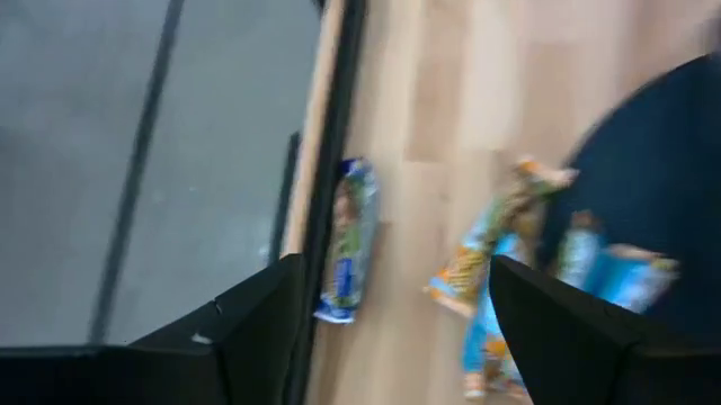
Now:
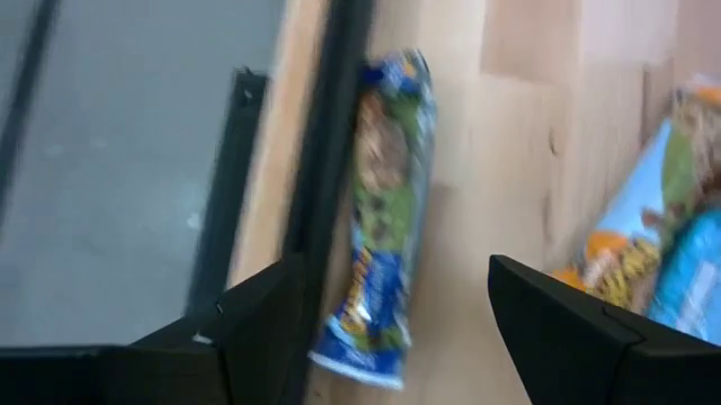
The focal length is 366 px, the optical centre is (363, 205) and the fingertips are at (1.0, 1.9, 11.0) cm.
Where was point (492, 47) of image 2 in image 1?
[411, 145]
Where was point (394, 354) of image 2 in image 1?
[351, 308]
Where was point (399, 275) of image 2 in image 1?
[351, 270]
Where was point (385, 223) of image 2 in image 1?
[346, 244]
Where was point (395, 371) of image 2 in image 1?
[352, 316]
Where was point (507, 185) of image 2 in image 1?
[419, 220]
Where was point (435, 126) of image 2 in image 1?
[379, 190]
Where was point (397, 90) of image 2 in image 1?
[353, 179]
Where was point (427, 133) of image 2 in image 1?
[372, 195]
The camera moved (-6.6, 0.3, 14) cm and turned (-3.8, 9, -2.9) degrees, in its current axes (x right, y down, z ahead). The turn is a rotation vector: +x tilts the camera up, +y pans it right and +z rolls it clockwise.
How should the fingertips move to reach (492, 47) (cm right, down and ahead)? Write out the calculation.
Match in image 1: (411, 145)
Lens distortion: small
Without the rotation = (411, 145) rotated by (3.8, -9, 2.9) degrees = (357, 121)
Disparity in x = 357 − 492 = -135 px
Pixels from centre = 357 − 363 = -6 px
Depth = (focal length × move right − pixels from centre × move ahead) ÷ disparity = (366 × (-6.6) − (-6) × 14) ÷ (-135) = (-2415.6 − (-84)) ÷ (-135) = -2331.6 ÷ (-135) = 17.3 cm
Right of the camera ≈ 6.2 cm
Down from the camera ≈ -7.6 cm
From the fingertips = (right, down, depth) − fingertips = (6.2, -7.6, 17.3) − (1.0, 1.9, 11.0) = (5.2, -9.5, 6.3) cm
Between the fingers? no
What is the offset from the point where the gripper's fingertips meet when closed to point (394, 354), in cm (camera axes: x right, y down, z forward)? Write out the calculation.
Match in image 1: (351, 308)
Lens distortion: small
Without the rotation = (351, 308) rotated by (3.8, -9, 2.9) degrees = (289, 282)
Disparity in x = 289 − 394 = -105 px
Pixels from centre = 289 − 363 = -74 px
Depth = (focal length × move right − pixels from centre × move ahead) ÷ disparity = (366 × (-6.6) − (-74) × 14) ÷ (-105) = (-2415.6 − (-1036)) ÷ (-105) = -1379.6 ÷ (-105) = 13.1 cm
Right of the camera = (x − centre x) × depth ÷ focal length = (394 − 363) × 13.1 ÷ 366 = 1.1 cm
Down from the camera = (y − centre y) × depth ÷ focal length = (354 − 205) × 13.1 ÷ 366 = 5.3 cm
From the fingertips = (right, down, depth) − fingertips = (1.1, 5.3, 13.1) − (1.0, 1.9, 11.0) = (0.1, 3.4, 2.1) cm
Between the fingers? no
